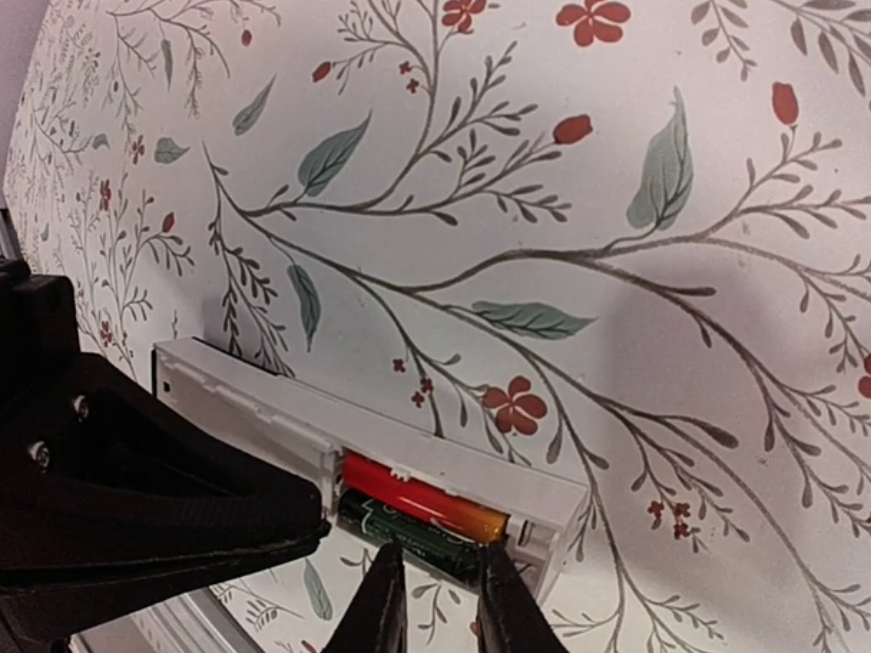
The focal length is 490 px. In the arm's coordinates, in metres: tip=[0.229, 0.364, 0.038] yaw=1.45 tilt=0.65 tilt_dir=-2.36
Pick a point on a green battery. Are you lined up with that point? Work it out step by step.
Green battery: at (376, 520)
Spot straight below the gripper: (462, 539)
Offset right in the image ≈ -0.022 m
Offset up in the image ≈ 0.000 m
Image right, in the arm's axes = (cos(yaw), sin(yaw)) = (cos(1.45), sin(1.45)) = (0.121, 0.993)
Image up, in the arm's axes = (-sin(yaw), cos(yaw)) = (-0.993, 0.121)
Move = offset right × image right + offset up × image up = -0.022 × (0.121, 0.993) + 0.000 × (-0.993, 0.121) = (-0.003, -0.022) m
Target = tip + move = (0.229, 0.364) + (-0.003, -0.022) = (0.226, 0.342) m
Length of the move = √((-0.003)² + (-0.022)²) = 0.022 m
Lined up (within 0.02 m)? 0.022 ≥ 0.02, so no
